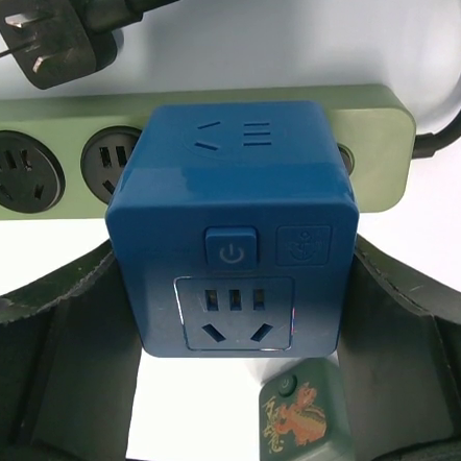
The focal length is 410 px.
In reality, the blue cube plug adapter near [231, 218] is 6.1 centimetres wide.
In camera coordinates, the blue cube plug adapter near [231, 218] has a depth of 9.7 centimetres.
